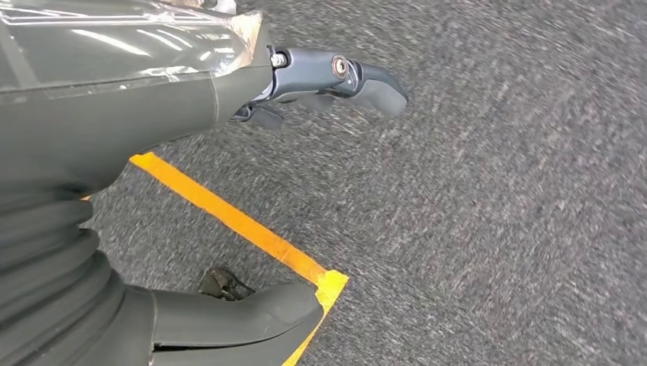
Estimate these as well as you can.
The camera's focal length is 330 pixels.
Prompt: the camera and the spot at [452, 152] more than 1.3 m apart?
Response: No.

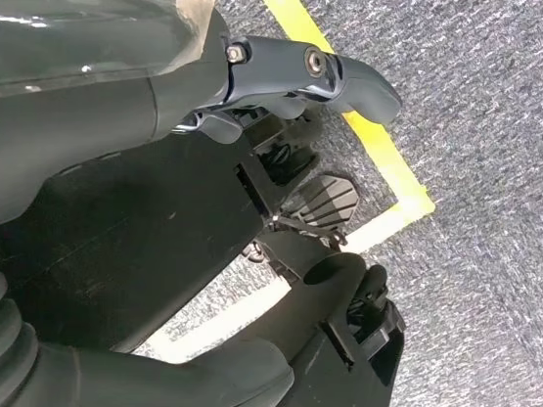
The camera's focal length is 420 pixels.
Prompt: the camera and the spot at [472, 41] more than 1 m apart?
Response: No.

